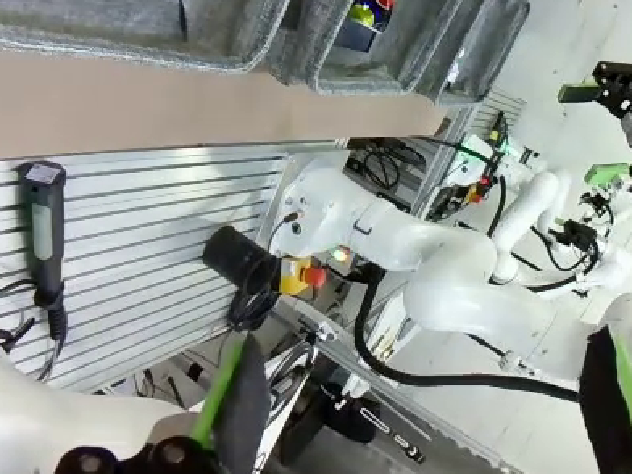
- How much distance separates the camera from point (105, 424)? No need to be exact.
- 370 millimetres.
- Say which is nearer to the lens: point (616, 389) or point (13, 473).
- Point (616, 389).
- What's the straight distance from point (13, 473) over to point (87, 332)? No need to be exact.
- 492 millimetres.
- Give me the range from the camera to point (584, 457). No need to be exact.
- 3841 millimetres.
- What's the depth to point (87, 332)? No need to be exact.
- 815 millimetres.
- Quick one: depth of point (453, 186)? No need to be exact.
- 2217 millimetres.
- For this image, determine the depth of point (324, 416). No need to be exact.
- 3676 millimetres.
